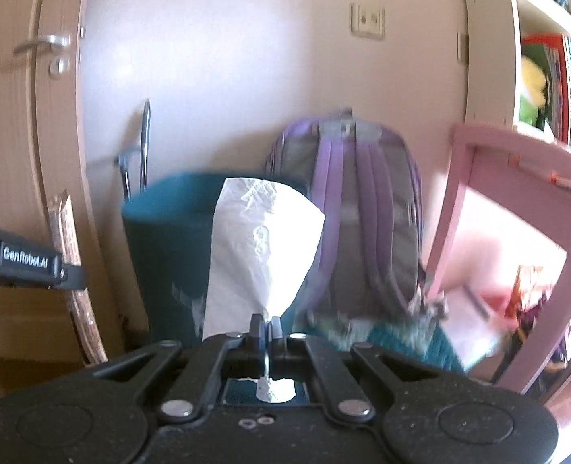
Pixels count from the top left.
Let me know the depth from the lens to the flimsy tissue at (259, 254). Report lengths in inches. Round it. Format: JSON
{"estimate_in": 6}
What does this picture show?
A dark gripper holds a thin white sheet in front of a dark teal bin, with a grey and purple backpack against the wall and part of a pink piece of furniture to the right.
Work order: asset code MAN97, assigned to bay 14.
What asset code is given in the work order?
The asset code is MAN97.
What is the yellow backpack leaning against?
The backpack is grey and purple, not yellow, and it is against the wall.
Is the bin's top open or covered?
The bin's top is open.
